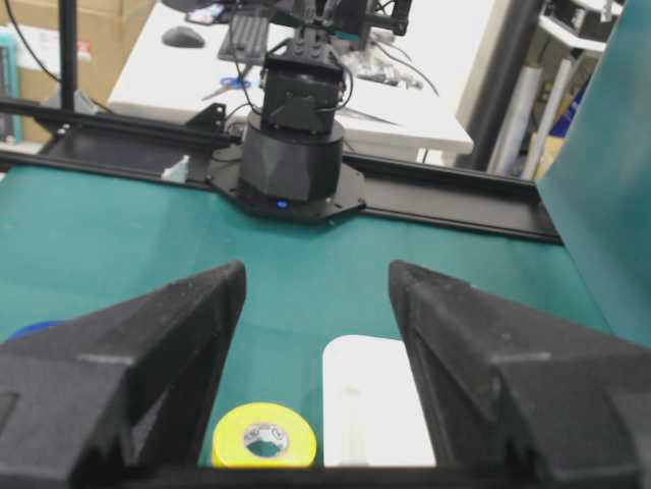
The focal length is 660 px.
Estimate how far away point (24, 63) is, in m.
2.346
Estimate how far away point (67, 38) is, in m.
0.909
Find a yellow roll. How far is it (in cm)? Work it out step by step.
Position in the image: (260, 435)
Edge pixels: (214, 435), (314, 435)
Size in pixels = 314 − 214 = 100 px
Actual size ≈ 7.3 cm
Depth = focal length × actual size / size in pixels = 660 × 7.3 / 100 = 48.2 cm
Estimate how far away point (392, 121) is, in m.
1.256
